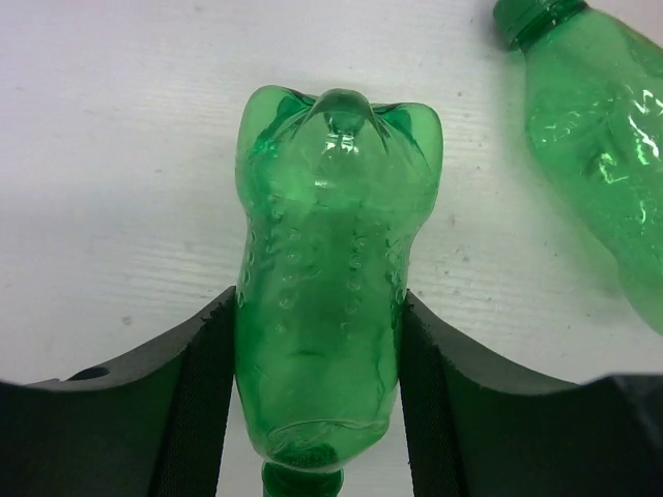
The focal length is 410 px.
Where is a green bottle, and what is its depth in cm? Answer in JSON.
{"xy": [337, 171], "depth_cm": 10.0}
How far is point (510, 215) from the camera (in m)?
0.187
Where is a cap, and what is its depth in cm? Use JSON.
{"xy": [510, 18], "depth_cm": 15.2}
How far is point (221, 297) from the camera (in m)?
0.140
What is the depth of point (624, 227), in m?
0.153
